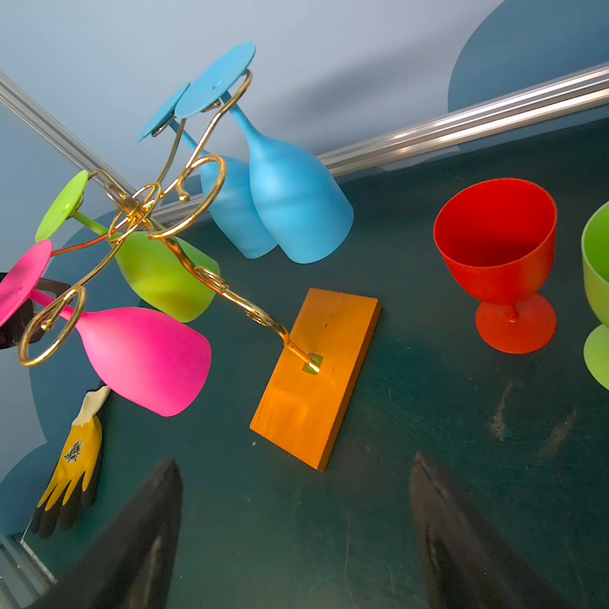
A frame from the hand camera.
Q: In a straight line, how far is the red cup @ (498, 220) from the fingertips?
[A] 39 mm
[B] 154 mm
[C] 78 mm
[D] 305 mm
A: [D] 305 mm
